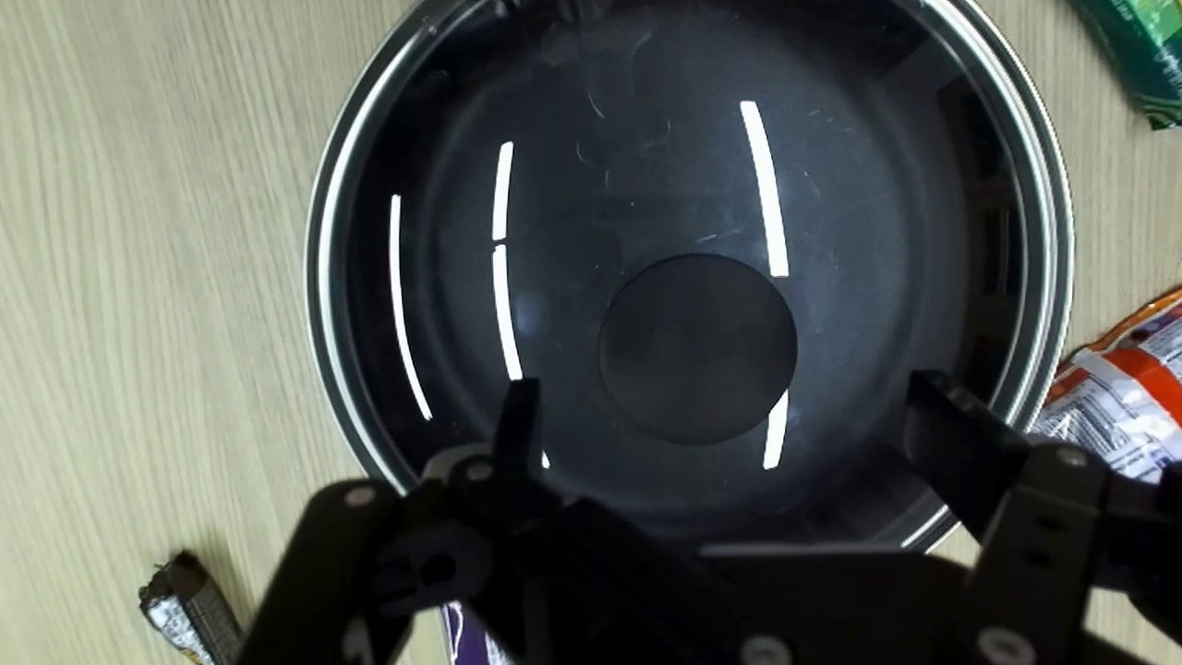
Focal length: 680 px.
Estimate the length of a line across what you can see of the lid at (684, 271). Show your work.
True size ≈ 27.4 cm
Edges: (311, 271), (1027, 271)
Size in the image = 1027 − 311 = 716 px
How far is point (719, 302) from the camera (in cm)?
30.8
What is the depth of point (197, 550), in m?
0.352
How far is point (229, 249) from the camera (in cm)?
31.4
